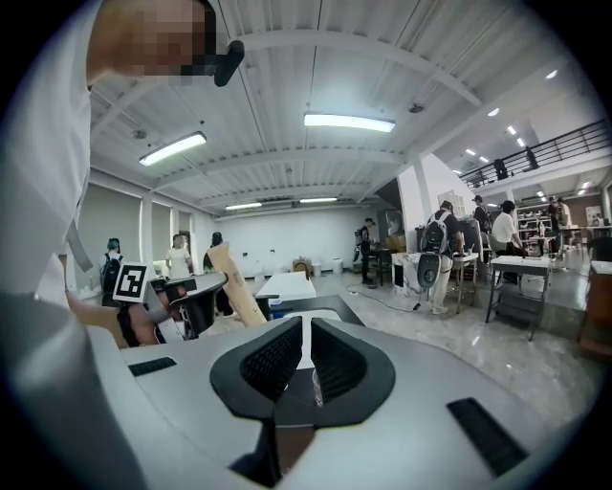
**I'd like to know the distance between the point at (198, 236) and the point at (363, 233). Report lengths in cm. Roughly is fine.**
493

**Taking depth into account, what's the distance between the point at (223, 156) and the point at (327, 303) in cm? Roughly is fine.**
288

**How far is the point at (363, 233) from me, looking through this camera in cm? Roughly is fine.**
341

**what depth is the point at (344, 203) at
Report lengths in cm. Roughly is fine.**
472

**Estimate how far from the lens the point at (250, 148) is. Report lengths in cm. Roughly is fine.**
211

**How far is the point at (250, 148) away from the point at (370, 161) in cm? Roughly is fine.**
227

